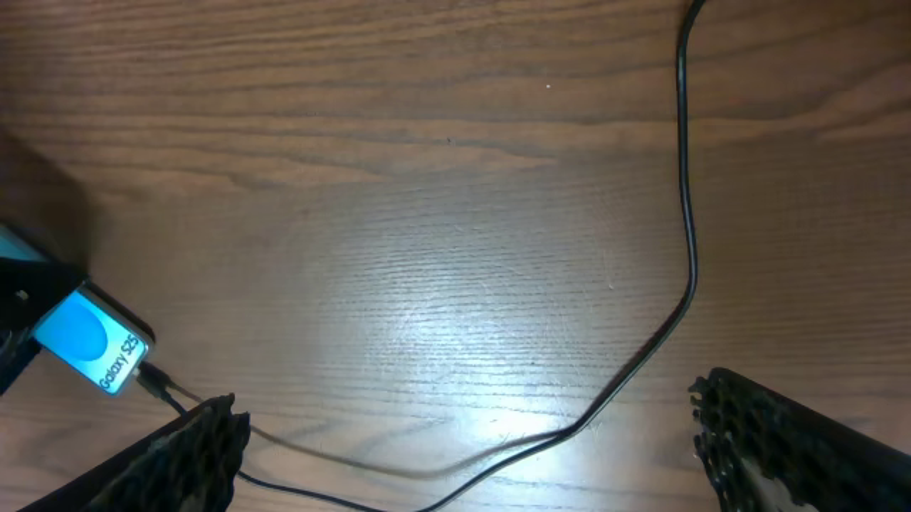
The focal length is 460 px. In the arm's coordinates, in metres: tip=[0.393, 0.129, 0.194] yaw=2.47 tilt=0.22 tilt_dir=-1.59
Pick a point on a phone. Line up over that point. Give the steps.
Phone: pixel (83, 329)
Where the gripper would land: (495, 228)
Error right in the picture ≈ -0.304 m
Error up in the picture ≈ -0.085 m
Picture right, in the arm's axes = (cos(yaw), sin(yaw)) = (cos(2.47), sin(2.47)) = (-0.783, 0.622)
Picture up, in the arm's axes = (-sin(yaw), cos(yaw)) = (-0.622, -0.783)
Move = error right × picture right + error up × picture up = -0.304 × (-0.783, 0.622) + (-0.085) × (-0.622, -0.783) = (0.291, -0.123) m
Goal = tip + move = (0.393, 0.129) + (0.291, -0.123) = (0.684, 0.006) m
Length of the move = √(0.291² + (-0.123)²) = 0.316 m
Lined up before the move (within 0.02 m)? 0.316 ≥ 0.02, so no
